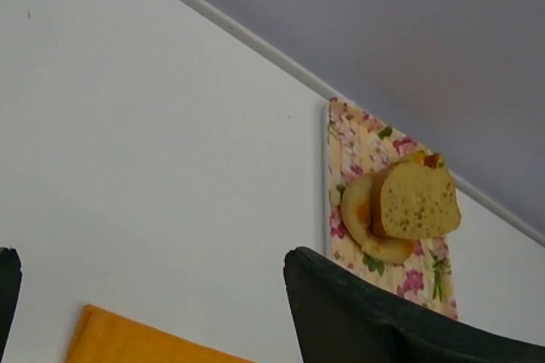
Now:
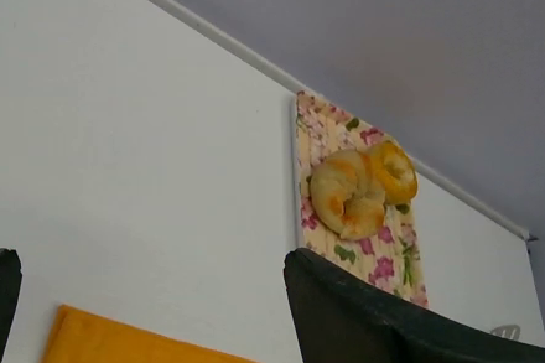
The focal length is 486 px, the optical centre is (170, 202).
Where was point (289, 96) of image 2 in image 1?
[321, 102]
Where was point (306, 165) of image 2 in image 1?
[336, 173]
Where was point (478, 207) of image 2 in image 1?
[513, 222]
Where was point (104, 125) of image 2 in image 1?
[135, 126]
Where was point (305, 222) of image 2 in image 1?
[333, 231]
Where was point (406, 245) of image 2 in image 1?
[437, 259]
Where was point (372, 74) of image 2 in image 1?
[407, 82]
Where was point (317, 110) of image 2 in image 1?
[349, 118]
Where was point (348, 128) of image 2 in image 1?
[381, 136]
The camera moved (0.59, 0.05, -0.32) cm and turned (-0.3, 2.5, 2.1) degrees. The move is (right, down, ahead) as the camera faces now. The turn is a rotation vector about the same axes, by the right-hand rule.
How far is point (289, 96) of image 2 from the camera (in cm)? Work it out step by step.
Match in image 1: (321, 102)
Lens distortion: small
With the camera's turn undone = (321, 102) rotated by (0.3, -2.5, -2.1) degrees = (294, 96)
Shift in x = 294 − 289 = 5 px, too small to triangulate
Estimated depth ≈ 62.6 cm
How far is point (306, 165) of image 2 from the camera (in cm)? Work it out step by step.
Match in image 1: (336, 173)
Lens distortion: small
With the camera's turn undone = (336, 173) rotated by (0.3, -2.5, -2.1) degrees = (312, 165)
Shift in x = 312 − 306 = 6 px, too small to triangulate
Estimated depth ≈ 58.0 cm
